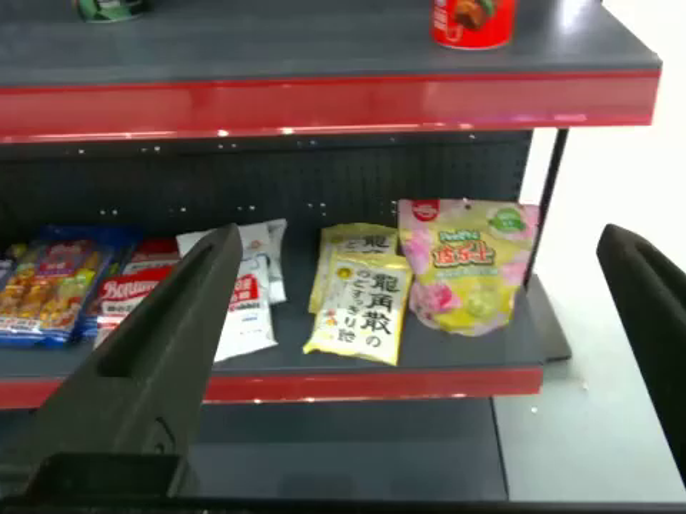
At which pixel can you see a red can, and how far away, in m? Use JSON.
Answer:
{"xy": [473, 22], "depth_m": 0.341}

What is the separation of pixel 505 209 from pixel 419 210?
105mm

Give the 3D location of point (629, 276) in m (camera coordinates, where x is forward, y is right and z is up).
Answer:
(0.106, 0.068, -0.005)

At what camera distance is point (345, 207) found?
2.715ft

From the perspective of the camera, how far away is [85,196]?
2.766 feet

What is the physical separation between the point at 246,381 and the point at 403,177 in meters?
0.41

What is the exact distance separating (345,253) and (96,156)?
427 millimetres

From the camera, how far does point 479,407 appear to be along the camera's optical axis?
101.1 centimetres

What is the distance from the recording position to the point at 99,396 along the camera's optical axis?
0.255 ft

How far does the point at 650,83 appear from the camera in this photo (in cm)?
32.8

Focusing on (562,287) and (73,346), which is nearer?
(73,346)

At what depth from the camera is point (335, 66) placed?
1.139 ft

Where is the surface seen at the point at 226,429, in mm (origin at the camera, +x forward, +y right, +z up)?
(1043, -249, -374)

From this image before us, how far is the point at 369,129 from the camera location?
35.2 centimetres

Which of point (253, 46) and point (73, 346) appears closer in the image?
point (253, 46)

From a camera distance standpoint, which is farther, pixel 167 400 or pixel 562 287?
pixel 562 287

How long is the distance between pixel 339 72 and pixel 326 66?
15 millimetres

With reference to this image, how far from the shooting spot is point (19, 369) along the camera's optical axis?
70.4 centimetres
